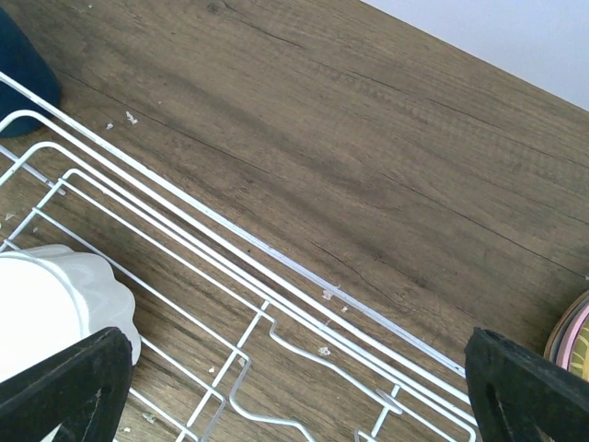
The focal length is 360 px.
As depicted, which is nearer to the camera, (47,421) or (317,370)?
(47,421)

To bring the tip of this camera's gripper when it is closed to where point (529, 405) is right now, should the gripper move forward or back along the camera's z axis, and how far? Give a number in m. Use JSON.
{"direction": "back", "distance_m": 0.026}

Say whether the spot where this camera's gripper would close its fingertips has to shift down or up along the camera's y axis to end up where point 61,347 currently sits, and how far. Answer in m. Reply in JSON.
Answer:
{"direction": "down", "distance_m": 0.038}

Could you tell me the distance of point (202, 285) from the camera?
285 millimetres

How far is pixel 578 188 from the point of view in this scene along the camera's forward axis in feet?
1.096

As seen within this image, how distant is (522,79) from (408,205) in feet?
0.637

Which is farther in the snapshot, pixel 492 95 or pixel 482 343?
pixel 492 95

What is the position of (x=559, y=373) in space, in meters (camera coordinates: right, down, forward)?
(0.050, 0.029, 0.067)

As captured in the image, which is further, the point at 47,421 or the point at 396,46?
the point at 396,46

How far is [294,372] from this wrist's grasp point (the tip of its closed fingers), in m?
0.195

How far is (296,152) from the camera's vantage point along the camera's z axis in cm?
32.3

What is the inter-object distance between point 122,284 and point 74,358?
0.664 feet

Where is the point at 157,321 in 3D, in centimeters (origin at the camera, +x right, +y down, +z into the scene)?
(-10.4, 7.8, 27.5)

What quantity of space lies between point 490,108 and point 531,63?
5.8 centimetres

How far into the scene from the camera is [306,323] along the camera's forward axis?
281 millimetres

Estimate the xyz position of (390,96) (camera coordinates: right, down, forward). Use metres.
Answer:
(0.095, -0.121, 0.348)

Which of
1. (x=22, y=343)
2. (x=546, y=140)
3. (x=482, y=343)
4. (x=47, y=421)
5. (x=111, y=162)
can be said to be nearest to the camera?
(x=47, y=421)

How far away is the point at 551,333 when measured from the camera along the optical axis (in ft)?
0.901

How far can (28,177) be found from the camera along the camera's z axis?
0.299 m

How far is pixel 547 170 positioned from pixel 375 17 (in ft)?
0.755

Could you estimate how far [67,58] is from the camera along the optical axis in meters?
0.333

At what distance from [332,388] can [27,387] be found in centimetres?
24.3

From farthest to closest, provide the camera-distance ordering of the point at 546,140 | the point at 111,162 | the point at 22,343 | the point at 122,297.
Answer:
the point at 546,140, the point at 111,162, the point at 122,297, the point at 22,343

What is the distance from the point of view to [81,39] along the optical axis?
1.117 ft

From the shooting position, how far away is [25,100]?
0.289 m

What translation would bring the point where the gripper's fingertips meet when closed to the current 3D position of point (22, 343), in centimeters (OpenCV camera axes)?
(-15.7, 3.6, 10.9)

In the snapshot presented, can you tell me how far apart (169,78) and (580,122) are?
40.5cm
